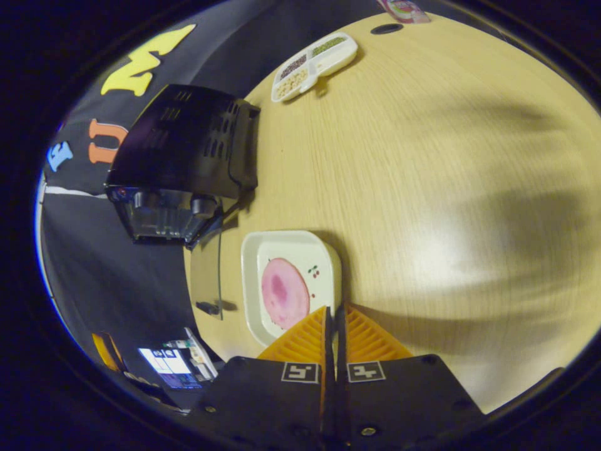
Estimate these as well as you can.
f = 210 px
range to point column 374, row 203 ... 12.6 cm
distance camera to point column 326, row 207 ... 15.8 cm
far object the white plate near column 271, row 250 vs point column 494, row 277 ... the white plate near column 271, row 250
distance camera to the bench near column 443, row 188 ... 9.0 cm
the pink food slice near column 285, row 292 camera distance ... 18.2 cm
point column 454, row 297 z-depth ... 7.9 cm
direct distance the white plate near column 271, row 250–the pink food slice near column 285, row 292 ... 5.1 cm
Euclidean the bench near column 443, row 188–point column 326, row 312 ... 11.9 cm
